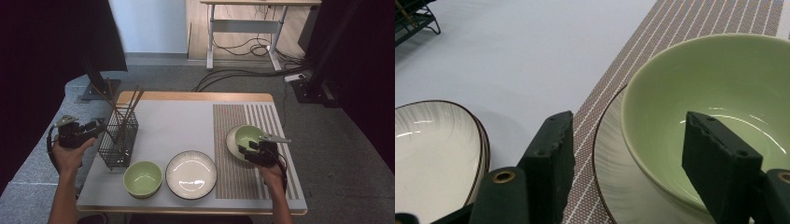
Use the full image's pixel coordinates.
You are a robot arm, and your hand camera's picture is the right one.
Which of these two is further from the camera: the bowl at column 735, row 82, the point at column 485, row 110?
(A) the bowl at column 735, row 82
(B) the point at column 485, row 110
(B)
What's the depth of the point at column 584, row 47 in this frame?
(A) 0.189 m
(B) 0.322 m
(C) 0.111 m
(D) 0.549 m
(B)
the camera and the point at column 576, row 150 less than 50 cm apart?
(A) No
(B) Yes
(B)
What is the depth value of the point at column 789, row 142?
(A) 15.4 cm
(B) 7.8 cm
(A)
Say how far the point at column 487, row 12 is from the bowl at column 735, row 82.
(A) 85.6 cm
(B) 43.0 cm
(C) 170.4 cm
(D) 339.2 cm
(B)
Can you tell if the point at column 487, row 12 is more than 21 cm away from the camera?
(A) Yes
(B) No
(A)
